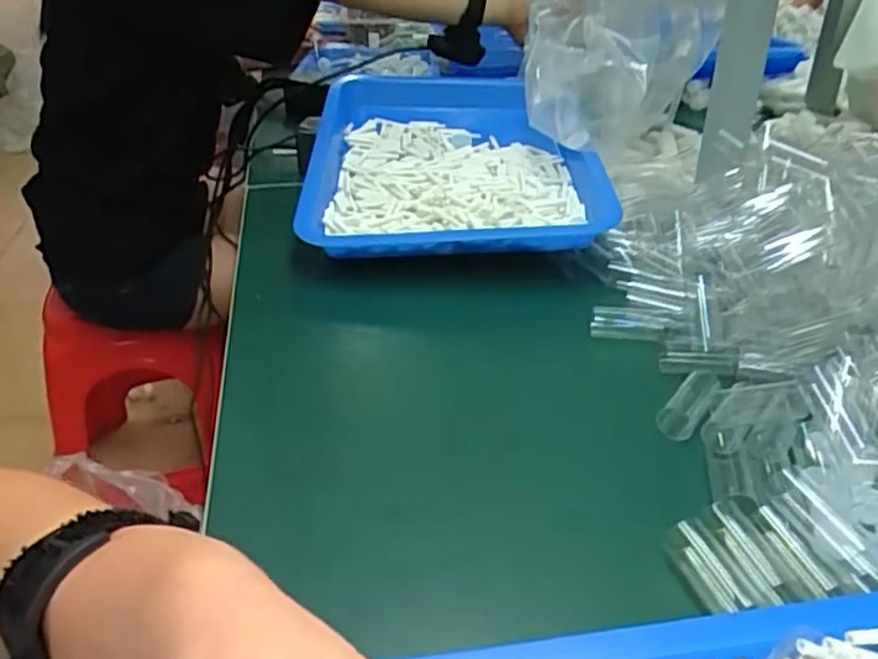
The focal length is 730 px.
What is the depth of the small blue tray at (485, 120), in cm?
69.1
